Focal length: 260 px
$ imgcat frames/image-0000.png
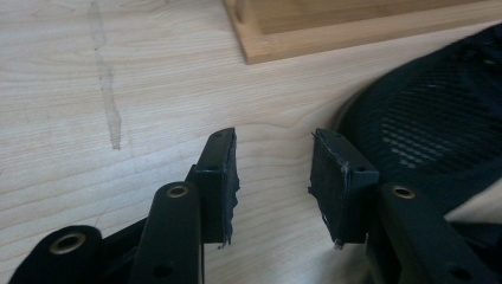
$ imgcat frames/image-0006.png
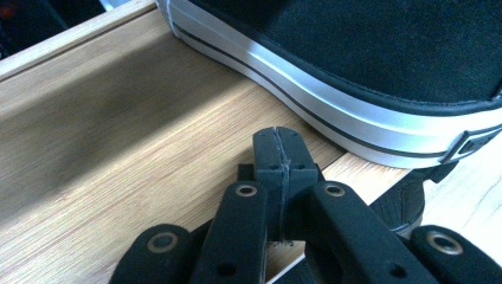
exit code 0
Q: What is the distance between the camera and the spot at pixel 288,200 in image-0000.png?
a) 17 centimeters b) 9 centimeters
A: a) 17 centimeters
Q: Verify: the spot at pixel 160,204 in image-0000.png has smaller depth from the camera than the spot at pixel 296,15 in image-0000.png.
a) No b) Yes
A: b) Yes
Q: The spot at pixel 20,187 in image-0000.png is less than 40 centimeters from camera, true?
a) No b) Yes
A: b) Yes
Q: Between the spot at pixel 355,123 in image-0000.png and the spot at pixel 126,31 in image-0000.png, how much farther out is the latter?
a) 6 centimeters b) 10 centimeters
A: a) 6 centimeters
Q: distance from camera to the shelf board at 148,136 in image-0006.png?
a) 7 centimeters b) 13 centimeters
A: b) 13 centimeters
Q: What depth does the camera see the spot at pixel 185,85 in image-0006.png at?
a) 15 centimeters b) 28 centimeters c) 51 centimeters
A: a) 15 centimeters
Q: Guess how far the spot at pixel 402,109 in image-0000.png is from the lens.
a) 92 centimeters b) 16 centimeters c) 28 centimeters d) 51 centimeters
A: b) 16 centimeters
